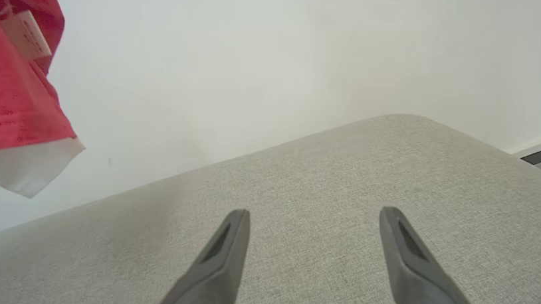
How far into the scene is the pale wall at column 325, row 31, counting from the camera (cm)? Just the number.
61.1
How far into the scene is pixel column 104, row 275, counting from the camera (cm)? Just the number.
28.9
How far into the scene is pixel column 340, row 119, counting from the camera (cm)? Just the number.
67.4
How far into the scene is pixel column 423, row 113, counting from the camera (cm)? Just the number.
70.0
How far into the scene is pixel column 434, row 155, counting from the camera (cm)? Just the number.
34.9
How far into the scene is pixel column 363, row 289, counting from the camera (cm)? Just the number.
20.8
